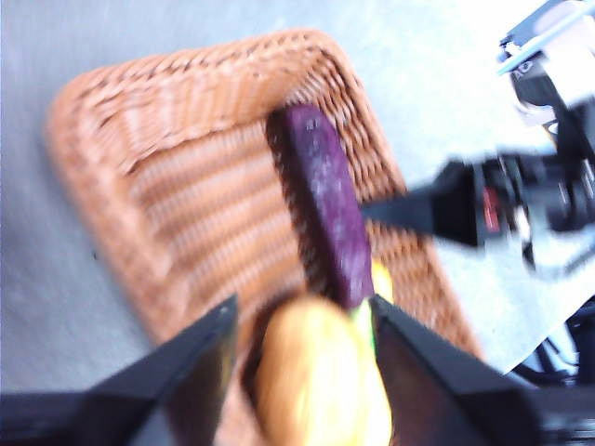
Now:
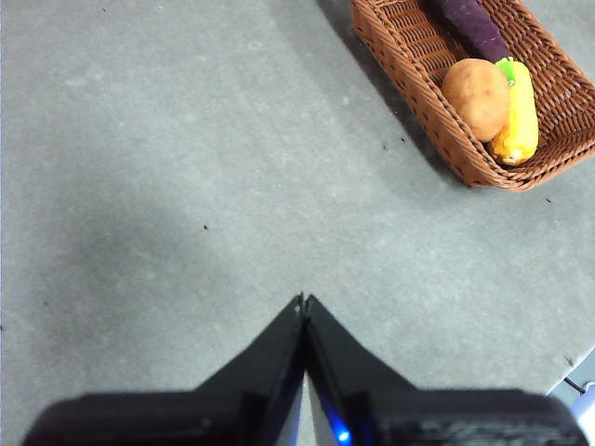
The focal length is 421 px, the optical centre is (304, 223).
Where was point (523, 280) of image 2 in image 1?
hidden
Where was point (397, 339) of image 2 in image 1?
hidden
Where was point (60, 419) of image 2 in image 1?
on the gripper
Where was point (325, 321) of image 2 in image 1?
on the gripper
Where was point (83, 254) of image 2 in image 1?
out of view
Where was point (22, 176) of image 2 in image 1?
out of view
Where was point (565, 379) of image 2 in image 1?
out of view
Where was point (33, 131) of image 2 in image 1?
out of view
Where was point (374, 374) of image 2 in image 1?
on the gripper
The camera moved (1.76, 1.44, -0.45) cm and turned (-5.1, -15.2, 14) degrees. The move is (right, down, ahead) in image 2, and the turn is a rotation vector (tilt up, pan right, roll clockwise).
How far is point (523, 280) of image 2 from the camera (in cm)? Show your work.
Same point in image 1: hidden, so can't triangulate
Depth ~ 38.3 cm
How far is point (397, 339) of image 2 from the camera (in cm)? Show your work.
Same point in image 1: hidden, so can't triangulate
Depth ~ 33.3 cm
